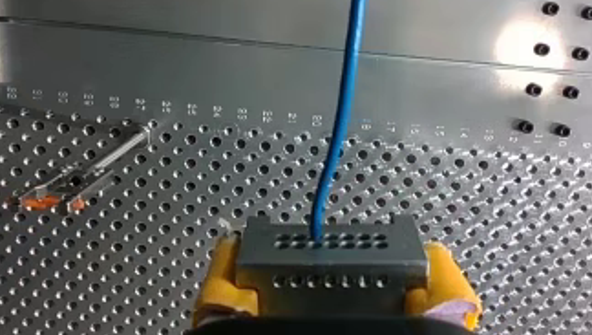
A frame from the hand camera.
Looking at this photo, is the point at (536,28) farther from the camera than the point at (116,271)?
nope
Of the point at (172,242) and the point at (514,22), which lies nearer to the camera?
The point at (514,22) is in front.
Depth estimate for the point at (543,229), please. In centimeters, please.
46.0 centimetres or so.
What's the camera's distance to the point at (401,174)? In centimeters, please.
Somewhere near 45.1 centimetres.
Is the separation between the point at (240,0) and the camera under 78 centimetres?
yep
